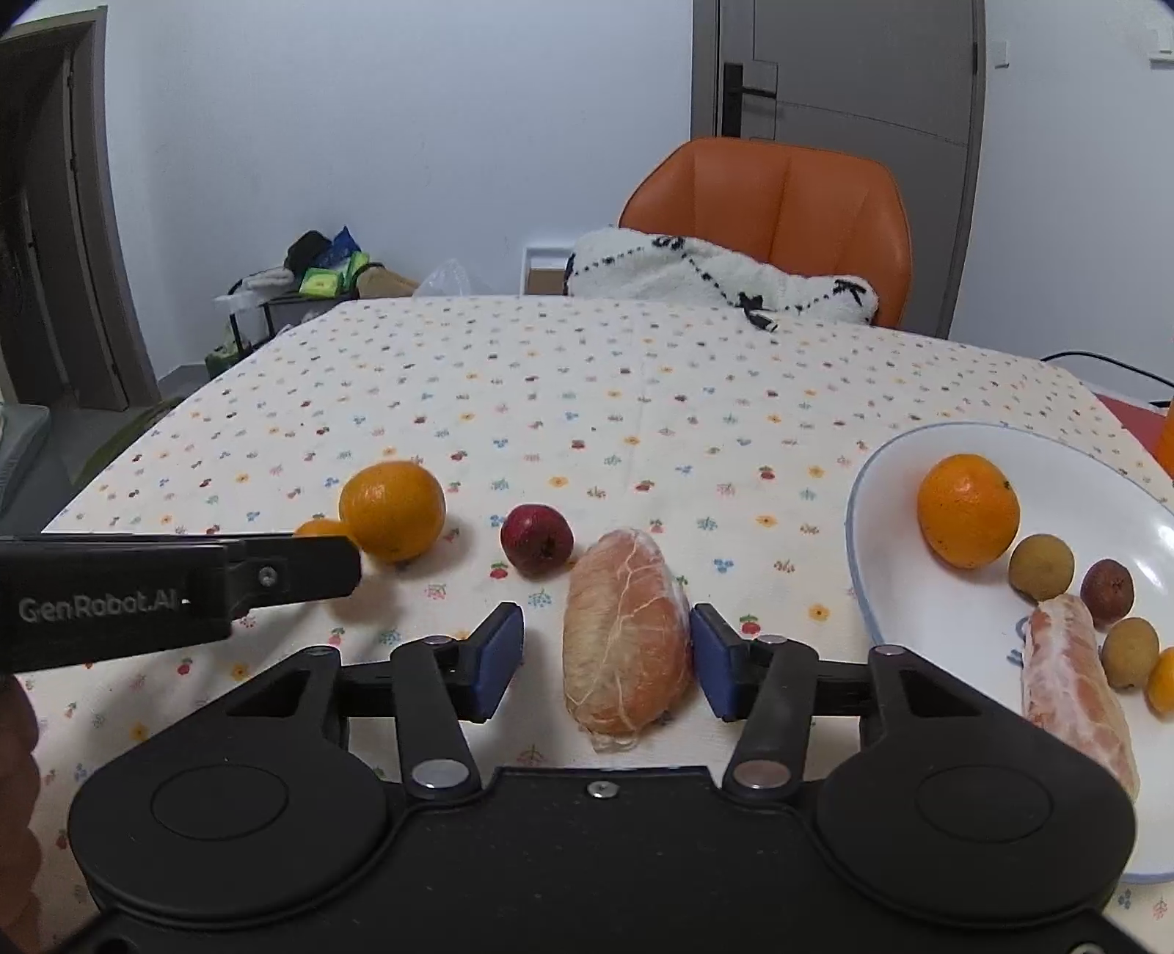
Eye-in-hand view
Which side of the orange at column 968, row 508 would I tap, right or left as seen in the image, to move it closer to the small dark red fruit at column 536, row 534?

right

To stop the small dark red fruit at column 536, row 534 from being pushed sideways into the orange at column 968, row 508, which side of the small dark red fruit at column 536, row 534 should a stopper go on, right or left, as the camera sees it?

right

